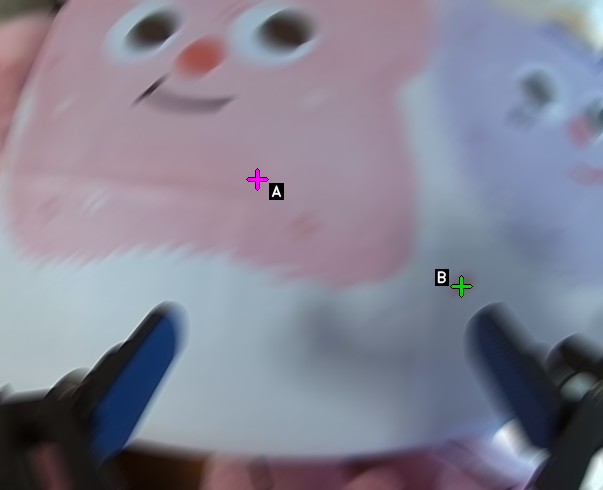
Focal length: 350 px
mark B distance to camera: 22.6cm
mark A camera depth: 22.2cm
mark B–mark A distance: 16.0cm
